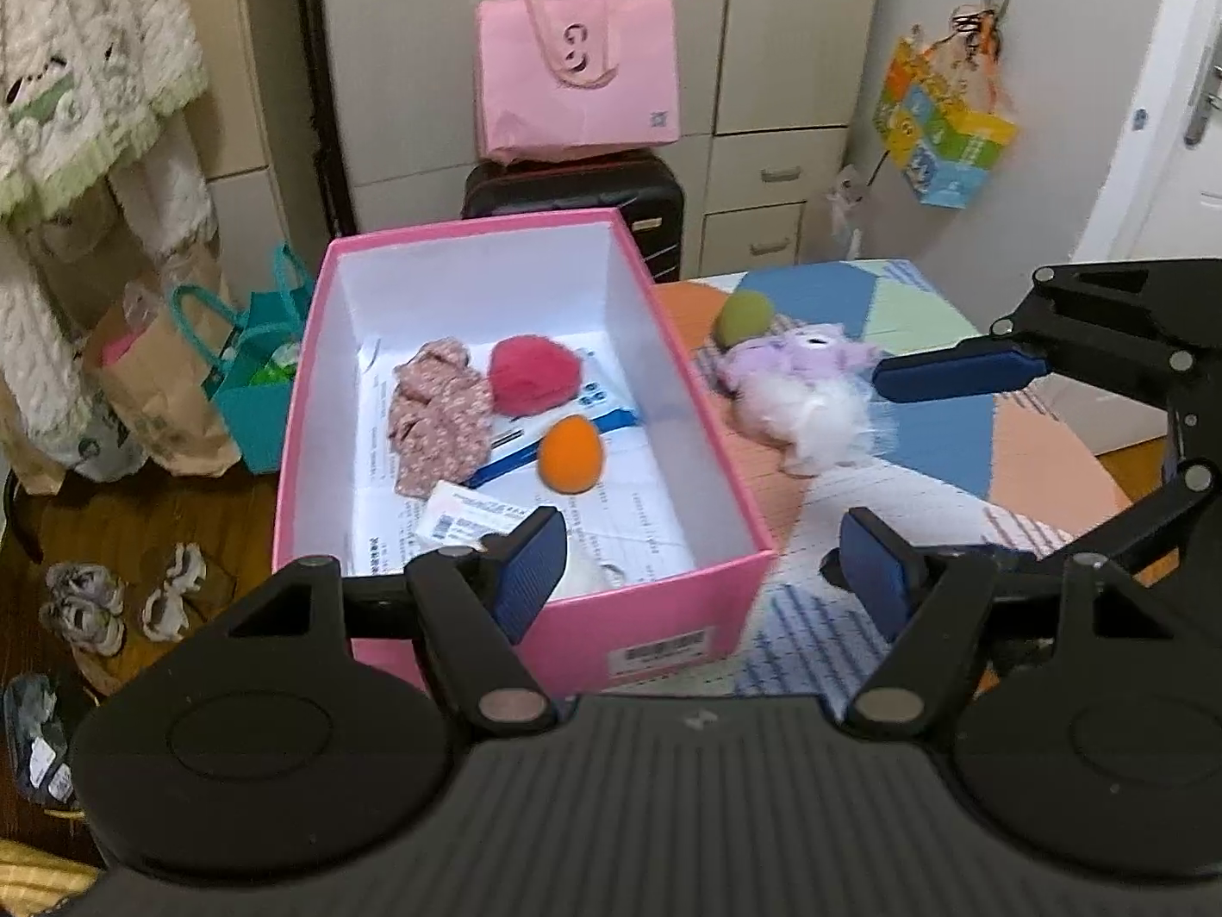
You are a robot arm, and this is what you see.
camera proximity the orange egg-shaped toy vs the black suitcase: The orange egg-shaped toy
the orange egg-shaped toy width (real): 4 cm
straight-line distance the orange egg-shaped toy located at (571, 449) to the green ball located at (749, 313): 20 cm
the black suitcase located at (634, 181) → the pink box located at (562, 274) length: 59 cm
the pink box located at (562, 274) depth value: 45 cm
